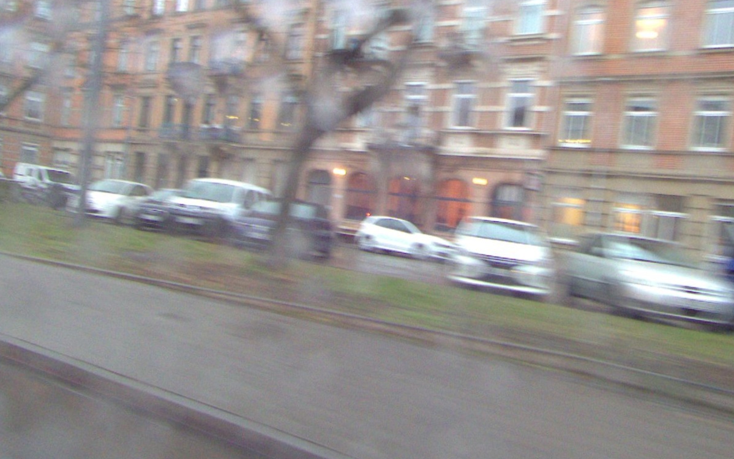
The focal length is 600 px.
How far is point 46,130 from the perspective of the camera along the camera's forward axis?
47.4 meters

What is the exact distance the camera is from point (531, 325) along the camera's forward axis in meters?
7.62

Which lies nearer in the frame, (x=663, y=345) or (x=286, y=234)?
(x=663, y=345)

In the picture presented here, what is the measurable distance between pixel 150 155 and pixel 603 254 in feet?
115

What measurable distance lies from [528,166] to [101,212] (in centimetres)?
1555

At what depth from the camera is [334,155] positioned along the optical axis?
30276mm

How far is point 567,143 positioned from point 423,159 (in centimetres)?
599

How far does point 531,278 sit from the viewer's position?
1024cm

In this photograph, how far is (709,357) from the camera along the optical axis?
6776 millimetres

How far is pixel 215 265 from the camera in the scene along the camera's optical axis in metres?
10.5

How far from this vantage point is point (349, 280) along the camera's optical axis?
1055cm

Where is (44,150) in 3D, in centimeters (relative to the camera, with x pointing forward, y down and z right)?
(4750, -582, -2473)

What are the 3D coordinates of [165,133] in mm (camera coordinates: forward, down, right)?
(36916, -5555, -12062)

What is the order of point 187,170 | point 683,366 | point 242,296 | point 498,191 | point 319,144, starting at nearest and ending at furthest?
point 683,366 → point 242,296 → point 319,144 → point 498,191 → point 187,170

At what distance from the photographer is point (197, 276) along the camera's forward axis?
955 centimetres

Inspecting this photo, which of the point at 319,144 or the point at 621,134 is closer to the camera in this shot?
the point at 319,144

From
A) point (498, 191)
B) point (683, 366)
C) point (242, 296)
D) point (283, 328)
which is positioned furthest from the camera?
point (498, 191)

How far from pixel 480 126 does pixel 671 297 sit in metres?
17.7

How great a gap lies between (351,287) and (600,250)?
4.65 meters

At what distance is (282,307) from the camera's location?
25.6 feet

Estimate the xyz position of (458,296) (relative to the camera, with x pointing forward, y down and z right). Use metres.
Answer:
(9.77, 1.06, 1.50)

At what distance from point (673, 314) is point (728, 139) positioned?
1430 cm

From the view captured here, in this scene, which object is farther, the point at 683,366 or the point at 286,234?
the point at 286,234
